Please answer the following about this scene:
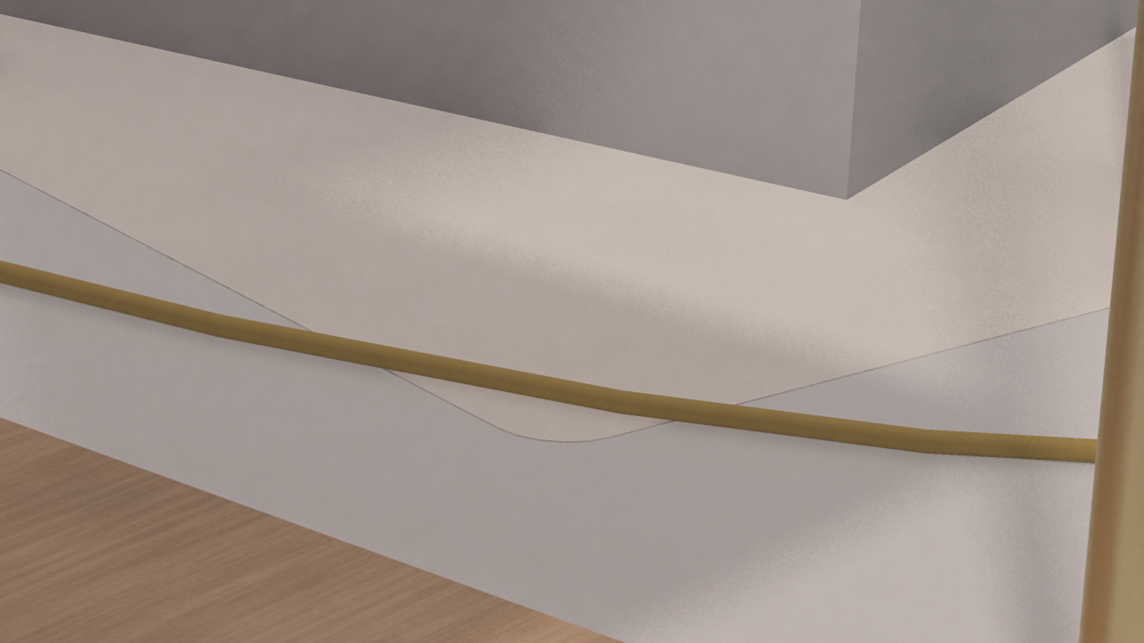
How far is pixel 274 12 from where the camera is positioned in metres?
0.84

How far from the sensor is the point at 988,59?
837 mm

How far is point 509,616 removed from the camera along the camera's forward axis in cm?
58.2

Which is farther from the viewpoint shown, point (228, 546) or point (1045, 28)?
point (1045, 28)

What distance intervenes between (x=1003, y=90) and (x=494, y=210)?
118 mm

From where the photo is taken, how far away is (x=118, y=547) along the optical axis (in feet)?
1.96

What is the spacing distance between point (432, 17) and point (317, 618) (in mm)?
264

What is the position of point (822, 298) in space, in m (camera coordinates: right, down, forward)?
(0.041, -0.004, 0.745)

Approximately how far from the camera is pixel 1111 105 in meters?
0.85

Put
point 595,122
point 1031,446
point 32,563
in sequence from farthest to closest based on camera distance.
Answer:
1. point 595,122
2. point 1031,446
3. point 32,563

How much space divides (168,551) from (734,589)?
85 mm

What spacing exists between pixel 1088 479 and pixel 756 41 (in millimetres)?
144

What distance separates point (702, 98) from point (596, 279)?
0.07 meters

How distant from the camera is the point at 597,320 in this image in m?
0.73

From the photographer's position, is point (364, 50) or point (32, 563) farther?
point (364, 50)

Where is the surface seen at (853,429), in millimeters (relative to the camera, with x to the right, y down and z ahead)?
(43, 16, 684)

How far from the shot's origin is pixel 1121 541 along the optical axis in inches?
20.46

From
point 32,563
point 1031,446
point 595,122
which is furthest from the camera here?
point 595,122

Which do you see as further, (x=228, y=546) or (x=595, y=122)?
(x=595, y=122)

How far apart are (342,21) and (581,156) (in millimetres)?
57

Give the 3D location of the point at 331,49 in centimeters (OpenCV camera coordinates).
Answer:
(-4.5, -5.1, 83.8)

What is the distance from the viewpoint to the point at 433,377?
0.70 metres

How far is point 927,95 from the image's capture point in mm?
815
